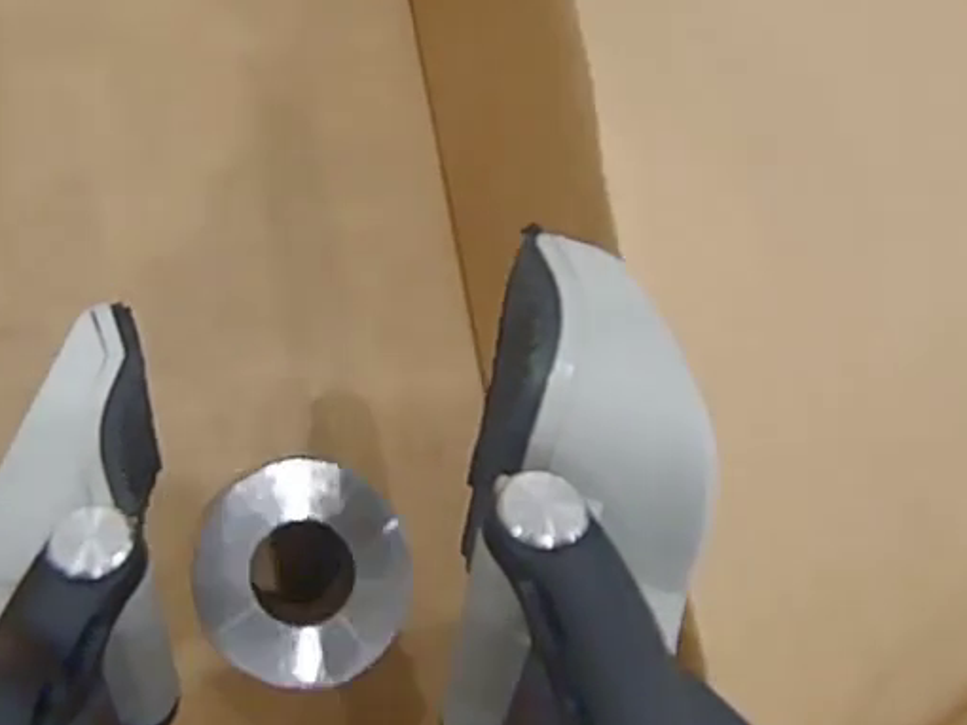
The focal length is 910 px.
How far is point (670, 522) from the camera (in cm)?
9.7
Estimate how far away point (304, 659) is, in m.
0.154
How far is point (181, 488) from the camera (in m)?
0.203
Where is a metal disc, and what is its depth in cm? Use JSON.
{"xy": [319, 642], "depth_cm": 15.4}
